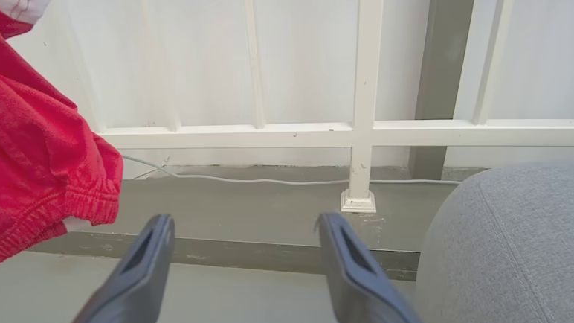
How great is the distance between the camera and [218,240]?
71.9 centimetres

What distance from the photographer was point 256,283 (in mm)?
704

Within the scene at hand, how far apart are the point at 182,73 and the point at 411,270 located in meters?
0.72

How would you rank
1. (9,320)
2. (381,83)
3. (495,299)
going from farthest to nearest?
(381,83)
(9,320)
(495,299)

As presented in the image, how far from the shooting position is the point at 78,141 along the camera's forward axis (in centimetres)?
19.3

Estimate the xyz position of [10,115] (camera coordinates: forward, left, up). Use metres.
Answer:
(0.169, 0.141, 0.024)

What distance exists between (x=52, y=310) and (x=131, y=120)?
22.63 inches

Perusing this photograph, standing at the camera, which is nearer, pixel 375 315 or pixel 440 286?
pixel 375 315

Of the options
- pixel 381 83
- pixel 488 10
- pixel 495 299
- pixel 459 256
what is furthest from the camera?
pixel 381 83

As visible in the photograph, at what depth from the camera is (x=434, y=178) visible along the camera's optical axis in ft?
3.03

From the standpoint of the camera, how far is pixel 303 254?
2.301 ft

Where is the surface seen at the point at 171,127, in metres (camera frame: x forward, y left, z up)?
(0.769, 0.248, 0.073)

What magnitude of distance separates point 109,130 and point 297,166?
476 mm

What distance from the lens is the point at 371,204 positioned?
78.3cm

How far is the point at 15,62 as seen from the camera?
0.17m

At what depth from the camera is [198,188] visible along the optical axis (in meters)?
0.90

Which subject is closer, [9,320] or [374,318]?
[374,318]

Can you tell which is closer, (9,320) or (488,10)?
(9,320)

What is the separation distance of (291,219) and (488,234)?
45.2cm

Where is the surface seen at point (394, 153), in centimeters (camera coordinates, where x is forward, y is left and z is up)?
(98.1, -27.1, 1.6)

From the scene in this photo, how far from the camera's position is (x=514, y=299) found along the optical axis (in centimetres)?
29.2

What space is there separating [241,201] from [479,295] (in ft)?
1.92

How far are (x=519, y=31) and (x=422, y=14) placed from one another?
0.19 metres
